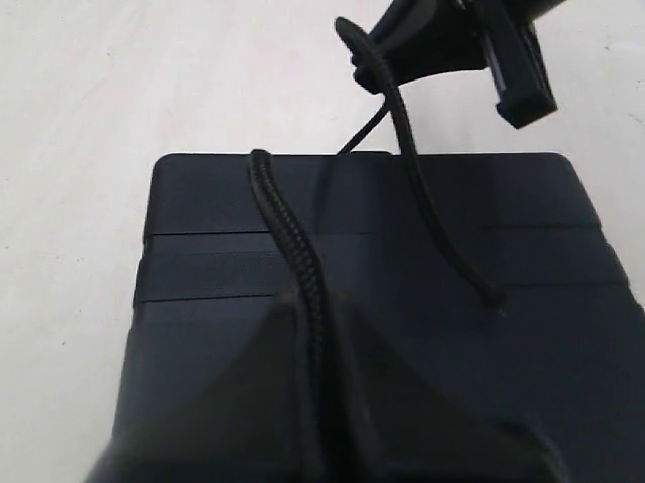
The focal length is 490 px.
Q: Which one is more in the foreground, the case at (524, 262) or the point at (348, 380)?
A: The point at (348, 380).
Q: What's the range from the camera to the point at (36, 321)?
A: 30.3 cm.
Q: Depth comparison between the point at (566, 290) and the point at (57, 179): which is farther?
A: The point at (57, 179).
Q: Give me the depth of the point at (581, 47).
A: 51.2 cm.
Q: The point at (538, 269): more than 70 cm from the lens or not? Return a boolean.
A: False
